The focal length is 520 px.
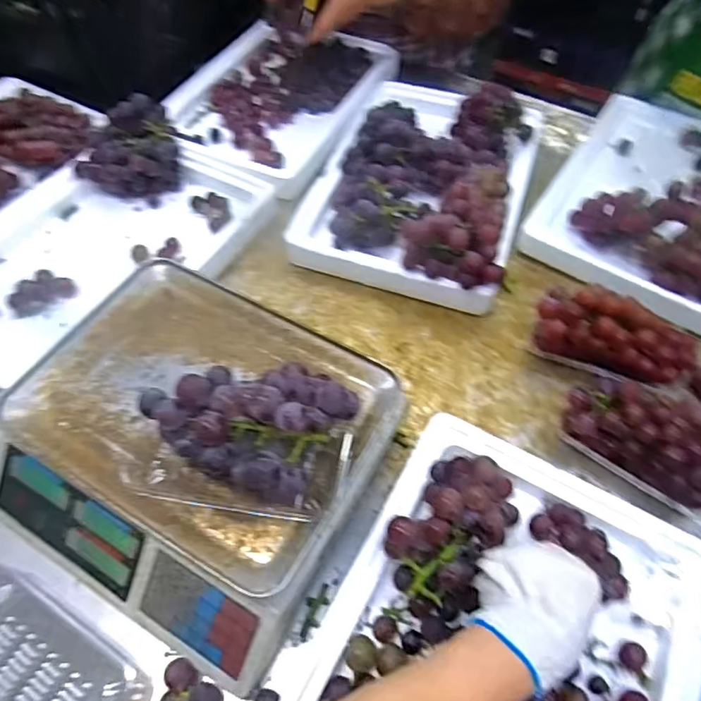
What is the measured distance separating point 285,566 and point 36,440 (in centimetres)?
26.2

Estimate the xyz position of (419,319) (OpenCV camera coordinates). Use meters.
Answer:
(0.095, -0.043, 0.711)

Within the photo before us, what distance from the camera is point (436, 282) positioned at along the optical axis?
2.262 feet

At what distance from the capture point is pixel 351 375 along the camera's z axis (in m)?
0.53

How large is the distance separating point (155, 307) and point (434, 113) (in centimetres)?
62.6

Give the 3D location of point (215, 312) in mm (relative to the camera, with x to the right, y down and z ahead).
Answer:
(-148, -42, 569)

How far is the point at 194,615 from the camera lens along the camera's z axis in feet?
1.49

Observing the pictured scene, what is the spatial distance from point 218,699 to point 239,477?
0.20 meters

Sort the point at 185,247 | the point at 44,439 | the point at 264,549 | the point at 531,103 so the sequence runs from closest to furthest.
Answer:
1. the point at 264,549
2. the point at 44,439
3. the point at 185,247
4. the point at 531,103

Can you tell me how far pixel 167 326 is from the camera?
0.56 metres

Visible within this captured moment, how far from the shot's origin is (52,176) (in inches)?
32.12

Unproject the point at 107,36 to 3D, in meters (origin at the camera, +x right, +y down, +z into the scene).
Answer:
(-0.389, -0.502, 0.832)

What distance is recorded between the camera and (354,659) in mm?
453

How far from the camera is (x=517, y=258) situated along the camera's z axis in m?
0.78

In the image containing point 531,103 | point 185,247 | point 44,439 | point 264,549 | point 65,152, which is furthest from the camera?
point 531,103

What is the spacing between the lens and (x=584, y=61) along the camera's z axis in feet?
5.77

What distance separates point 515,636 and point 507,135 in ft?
2.50

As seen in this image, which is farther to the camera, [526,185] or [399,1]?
[399,1]

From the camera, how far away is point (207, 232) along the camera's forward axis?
0.78 m

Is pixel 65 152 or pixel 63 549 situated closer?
pixel 63 549

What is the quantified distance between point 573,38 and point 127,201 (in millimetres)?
1645

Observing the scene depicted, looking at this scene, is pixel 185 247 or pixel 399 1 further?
pixel 399 1

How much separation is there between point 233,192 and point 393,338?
1.179 ft
